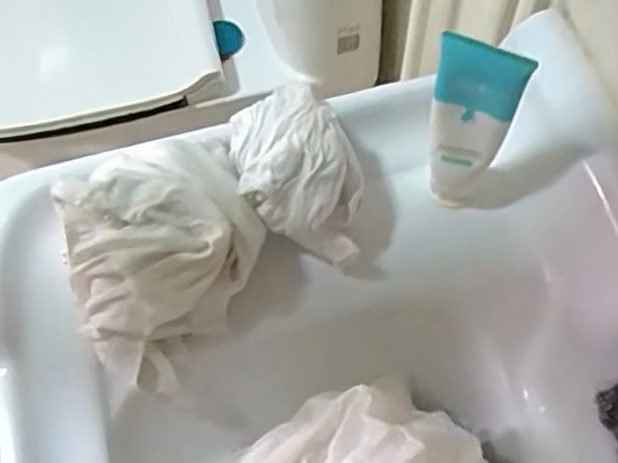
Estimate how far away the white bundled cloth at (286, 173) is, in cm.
51.8
